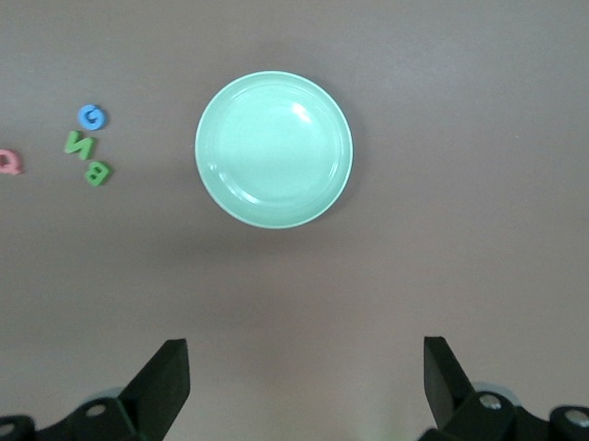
tool-frame planar fingertip move to the green plate at (273, 145) - 6 cm to the left, 9 cm up
gripper advance to level with the green plate at (273, 145) - 37 cm
